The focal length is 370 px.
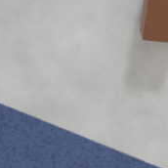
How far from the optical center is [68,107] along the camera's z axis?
0.38 meters

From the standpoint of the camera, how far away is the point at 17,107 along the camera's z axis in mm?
381

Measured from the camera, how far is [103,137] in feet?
1.27

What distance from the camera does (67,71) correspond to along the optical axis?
36.2 centimetres
